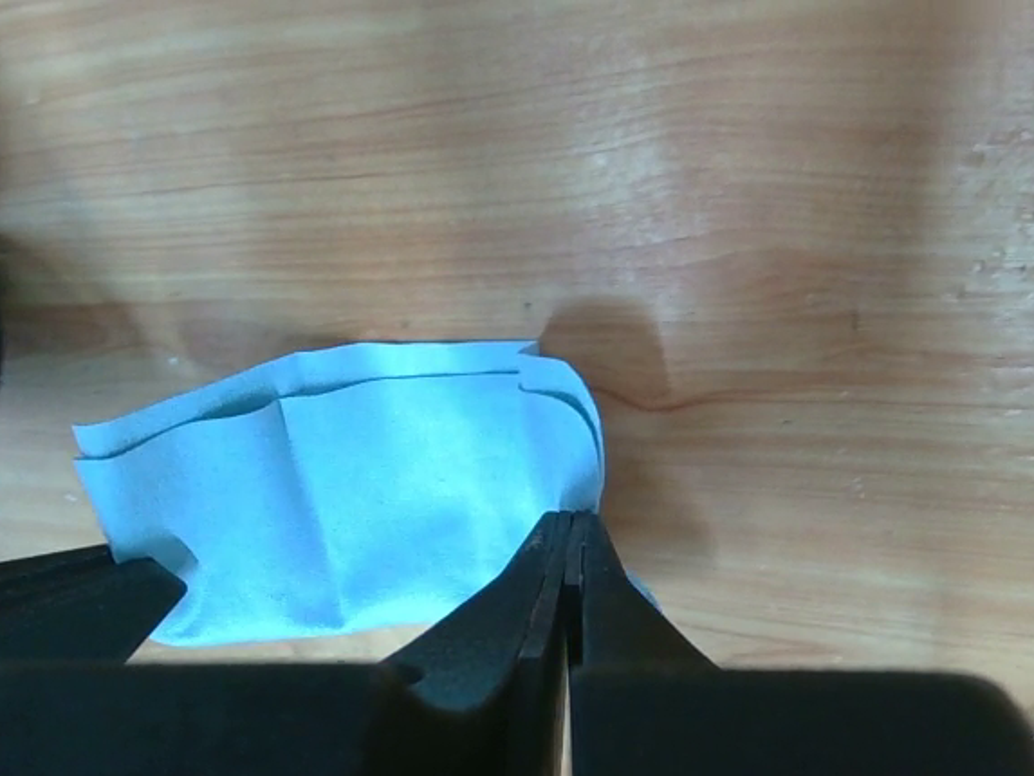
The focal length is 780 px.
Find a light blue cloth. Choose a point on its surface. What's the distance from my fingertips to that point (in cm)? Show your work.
Where the fingertips would meet: at (573, 530), depth ≈ 14.9 cm
Light blue cloth: at (338, 486), depth ≈ 17.5 cm
Forward = object depth − fingertip depth = 17.5 − 14.9 = 2.6 cm
Right of the fingertips ≈ -5.4 cm
Down from the fingertips ≈ -0.6 cm
Straight-line distance = √(forward² + right² + down²) = √(2.6² + (-5.4)² + (-0.6)²) = 6.0 cm
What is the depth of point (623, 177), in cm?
13.3
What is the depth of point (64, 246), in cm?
18.3
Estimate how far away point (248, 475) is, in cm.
16.9
